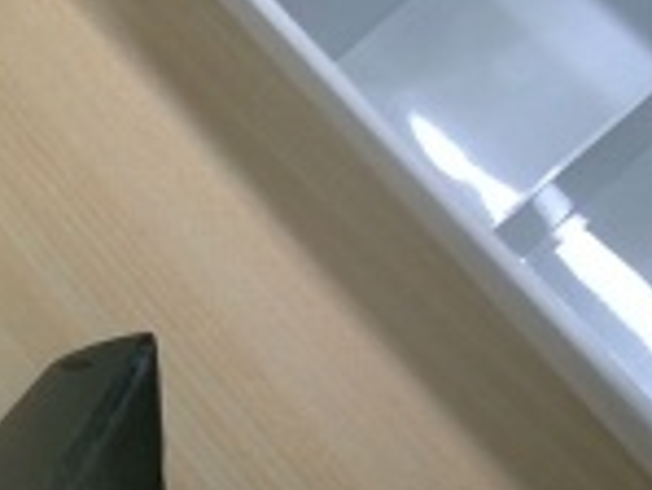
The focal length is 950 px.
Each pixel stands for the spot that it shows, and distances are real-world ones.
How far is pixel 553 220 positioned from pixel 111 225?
0.327 ft

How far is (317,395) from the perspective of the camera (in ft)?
0.676

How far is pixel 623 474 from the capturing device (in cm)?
19.3

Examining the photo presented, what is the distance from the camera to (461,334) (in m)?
0.204

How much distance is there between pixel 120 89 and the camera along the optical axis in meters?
0.229

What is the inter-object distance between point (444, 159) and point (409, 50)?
2.7cm

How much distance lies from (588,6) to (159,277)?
11.3cm

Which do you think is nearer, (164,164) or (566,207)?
(566,207)

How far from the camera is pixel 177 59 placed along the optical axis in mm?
228

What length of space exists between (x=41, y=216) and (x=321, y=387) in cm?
7.7

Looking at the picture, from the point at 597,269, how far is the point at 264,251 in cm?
7.3

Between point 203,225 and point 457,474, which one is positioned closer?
point 457,474

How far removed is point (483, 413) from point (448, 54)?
0.080 meters

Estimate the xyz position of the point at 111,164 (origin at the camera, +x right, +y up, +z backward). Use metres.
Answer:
(-0.049, 0.018, -0.225)

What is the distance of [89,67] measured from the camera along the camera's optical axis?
0.758ft

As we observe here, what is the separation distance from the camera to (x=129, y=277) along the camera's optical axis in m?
0.218

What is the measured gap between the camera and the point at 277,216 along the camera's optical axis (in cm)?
21.6

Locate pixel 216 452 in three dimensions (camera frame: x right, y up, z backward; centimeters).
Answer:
(-2.4, -4.6, -20.7)

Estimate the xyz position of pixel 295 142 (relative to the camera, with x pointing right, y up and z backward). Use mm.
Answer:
(-7, 23, -219)

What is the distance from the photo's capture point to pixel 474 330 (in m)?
0.204

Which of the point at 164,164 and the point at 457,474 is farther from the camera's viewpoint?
the point at 164,164
